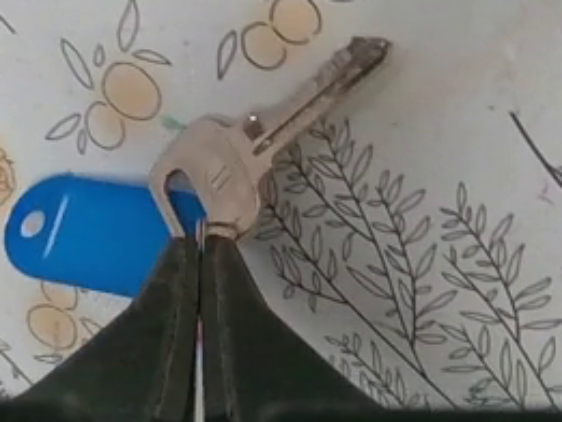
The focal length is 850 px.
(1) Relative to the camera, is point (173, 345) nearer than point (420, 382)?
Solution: yes
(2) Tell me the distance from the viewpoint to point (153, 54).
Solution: 6.3 inches
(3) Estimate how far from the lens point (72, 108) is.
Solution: 6.6 inches
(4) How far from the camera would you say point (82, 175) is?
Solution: 6.8 inches
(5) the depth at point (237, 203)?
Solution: 6.0 inches
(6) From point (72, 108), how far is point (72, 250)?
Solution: 1.1 inches
